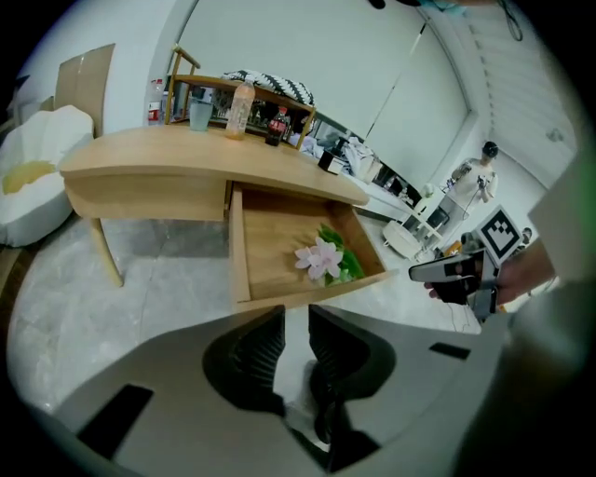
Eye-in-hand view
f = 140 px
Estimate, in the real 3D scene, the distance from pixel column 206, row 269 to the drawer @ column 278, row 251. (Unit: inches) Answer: 15.9 inches
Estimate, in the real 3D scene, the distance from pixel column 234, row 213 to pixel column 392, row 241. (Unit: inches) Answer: 58.9 inches
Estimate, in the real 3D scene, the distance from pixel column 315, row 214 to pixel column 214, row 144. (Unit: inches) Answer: 13.5 inches
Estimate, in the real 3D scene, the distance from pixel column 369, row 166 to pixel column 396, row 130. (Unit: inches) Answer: 24.2 inches
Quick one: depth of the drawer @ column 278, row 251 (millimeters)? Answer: 292 millimeters
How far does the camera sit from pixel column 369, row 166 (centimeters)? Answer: 116.7 centimeters
